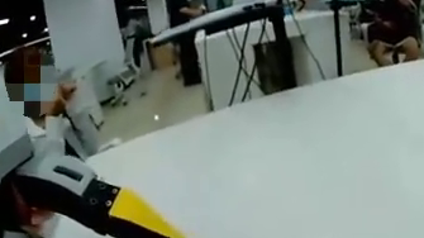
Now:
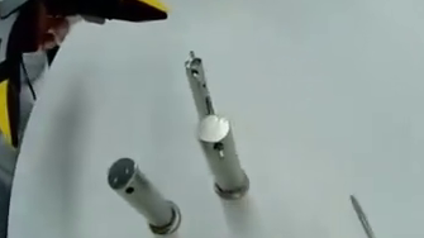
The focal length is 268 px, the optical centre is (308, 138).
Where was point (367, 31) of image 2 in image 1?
out of view
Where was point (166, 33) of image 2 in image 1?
[187, 199]
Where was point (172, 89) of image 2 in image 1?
out of view
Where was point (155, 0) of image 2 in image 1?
[144, 208]
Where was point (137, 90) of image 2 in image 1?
out of view
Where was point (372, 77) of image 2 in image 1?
out of view
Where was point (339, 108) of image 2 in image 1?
out of view
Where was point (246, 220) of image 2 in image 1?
out of view
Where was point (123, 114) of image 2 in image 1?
out of view
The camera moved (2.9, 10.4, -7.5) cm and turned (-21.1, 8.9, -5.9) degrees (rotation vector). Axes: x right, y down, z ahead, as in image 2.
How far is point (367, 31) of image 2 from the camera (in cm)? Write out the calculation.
Same point in image 1: out of view, so can't triangulate
Estimated depth: about 34.2 cm
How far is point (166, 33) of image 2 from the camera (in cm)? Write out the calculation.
Same point in image 1: (187, 199)
Lens distortion: too large to triangulate
Estimated depth: about 31.8 cm
